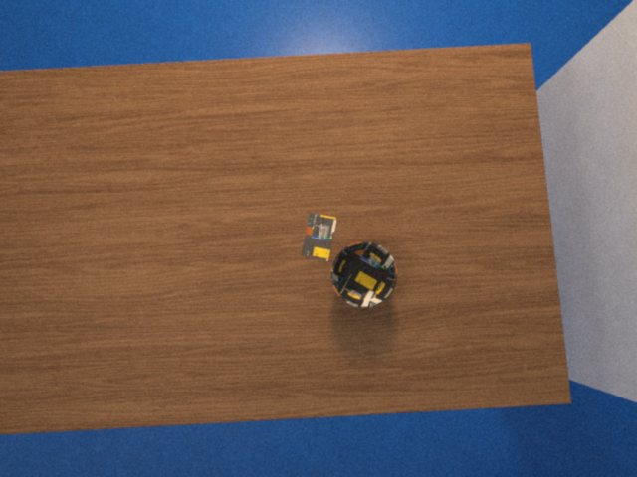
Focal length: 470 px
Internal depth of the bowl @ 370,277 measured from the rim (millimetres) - 43 mm
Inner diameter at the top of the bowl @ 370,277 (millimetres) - 115 mm
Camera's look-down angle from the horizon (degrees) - 83 deg
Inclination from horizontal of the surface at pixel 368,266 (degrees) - 1 deg
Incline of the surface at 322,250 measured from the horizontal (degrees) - 0 deg
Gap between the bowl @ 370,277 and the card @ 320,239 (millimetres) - 27 mm
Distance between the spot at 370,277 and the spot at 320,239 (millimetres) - 120 mm
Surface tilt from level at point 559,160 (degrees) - 90 deg
